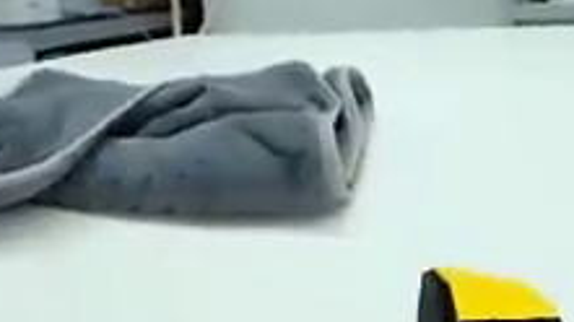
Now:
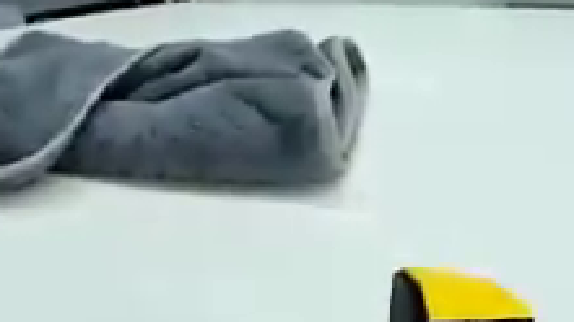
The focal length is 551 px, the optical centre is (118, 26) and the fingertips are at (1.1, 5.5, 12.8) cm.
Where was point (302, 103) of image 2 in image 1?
[306, 137]
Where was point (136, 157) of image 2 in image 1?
[144, 193]
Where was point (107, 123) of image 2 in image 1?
[115, 160]
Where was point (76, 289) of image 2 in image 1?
out of view
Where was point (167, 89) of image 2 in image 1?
[174, 125]
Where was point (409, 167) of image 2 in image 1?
[415, 192]
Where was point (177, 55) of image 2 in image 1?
[183, 92]
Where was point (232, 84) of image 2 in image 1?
[238, 118]
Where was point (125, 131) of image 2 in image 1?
[133, 167]
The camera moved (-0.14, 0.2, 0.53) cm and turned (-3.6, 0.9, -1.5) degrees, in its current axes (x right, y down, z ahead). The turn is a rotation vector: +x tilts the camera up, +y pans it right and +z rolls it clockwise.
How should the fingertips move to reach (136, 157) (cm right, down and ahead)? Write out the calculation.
In image 1: (144, 193)
Lens distortion: small
Without the rotation = (144, 193) rotated by (3.6, -0.9, 1.5) degrees = (131, 156)
Disparity in x = 131 - 136 = -5 px, too small to triangulate
Depth: about 26.4 cm
Right of the camera = (x - centre x) * depth / focal length = (136 - 118) * 26.4 / 551 = 0.9 cm
Down from the camera = (y - centre y) * depth / focal length = (157 - 26) * 26.4 / 551 = 6.3 cm
Offset = (right, down, depth) - fingertips = (0.9, 6.3, 26.4) - (1.1, 5.5, 12.8) = (-0.2, 0.8, 13.6) cm
Would the fingertips close on that exact spot? no
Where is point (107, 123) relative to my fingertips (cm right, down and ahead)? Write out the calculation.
In image 1: (115, 160)
Lens distortion: small
Without the rotation = (115, 160) rotated by (3.6, -0.9, 1.5) degrees = (103, 124)
Disparity in x = 103 - 107 = -4 px, too small to triangulate
Depth: about 27.2 cm
Right of the camera = (x - centre x) * depth / focal length = (107 - 118) * 27.2 / 551 = -0.5 cm
Down from the camera = (y - centre y) * depth / focal length = (123 - 26) * 27.2 / 551 = 4.8 cm
Offset = (right, down, depth) - fingertips = (-0.5, 4.8, 27.2) - (1.1, 5.5, 12.8) = (-1.6, -0.7, 14.4) cm
Would the fingertips close on that exact spot? no
